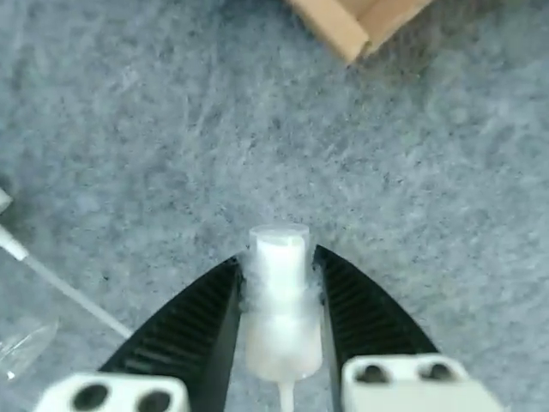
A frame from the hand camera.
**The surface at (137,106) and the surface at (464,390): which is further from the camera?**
The surface at (137,106).

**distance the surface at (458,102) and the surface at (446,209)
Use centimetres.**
3.7 centimetres.

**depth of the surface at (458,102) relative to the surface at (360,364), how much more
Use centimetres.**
4.4 centimetres.

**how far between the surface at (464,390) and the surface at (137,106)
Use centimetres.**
11.5 centimetres.

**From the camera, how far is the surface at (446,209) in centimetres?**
13.7 centimetres.

